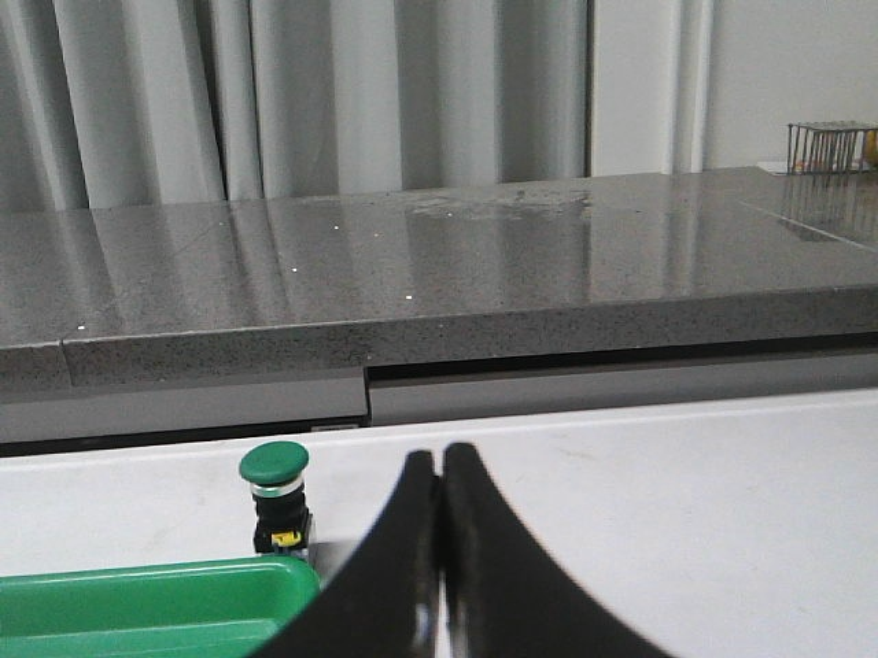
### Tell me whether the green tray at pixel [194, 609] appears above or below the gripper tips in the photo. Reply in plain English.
In the photo, the green tray at pixel [194, 609] is below the gripper tips.

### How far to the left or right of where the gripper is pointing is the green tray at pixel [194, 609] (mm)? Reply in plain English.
135mm to the left to line up with the green tray at pixel [194, 609].

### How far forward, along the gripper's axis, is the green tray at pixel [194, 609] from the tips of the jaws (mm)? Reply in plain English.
Close to 192mm.

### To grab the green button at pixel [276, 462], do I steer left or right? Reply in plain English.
Left, as far as I can tell.

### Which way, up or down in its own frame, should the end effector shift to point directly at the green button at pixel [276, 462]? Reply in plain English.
In the gripper's frame, pointing straight at the green button at pixel [276, 462] requires the gripper to move down.

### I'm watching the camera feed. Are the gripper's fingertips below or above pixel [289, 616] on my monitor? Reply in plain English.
In the photo, the gripper's fingertips are above pixel [289, 616].

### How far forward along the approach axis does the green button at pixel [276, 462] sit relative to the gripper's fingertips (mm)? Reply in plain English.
228mm or so.

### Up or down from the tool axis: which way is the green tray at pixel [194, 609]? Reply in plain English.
In the end effector's frame, the vertical direction toward the green tray at pixel [194, 609] is down.

